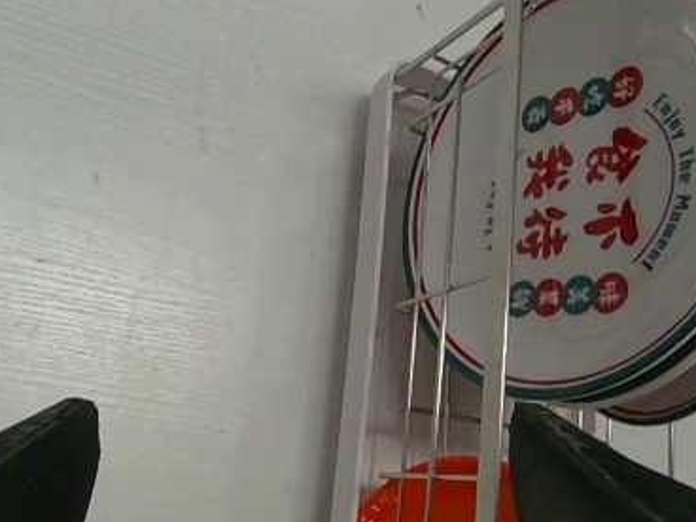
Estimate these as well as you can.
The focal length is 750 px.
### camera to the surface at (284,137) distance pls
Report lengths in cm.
44.1

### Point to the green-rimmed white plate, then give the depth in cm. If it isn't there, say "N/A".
(625,176), 33.6 centimeters

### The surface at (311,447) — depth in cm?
40.4

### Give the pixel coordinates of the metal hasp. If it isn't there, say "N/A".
N/A

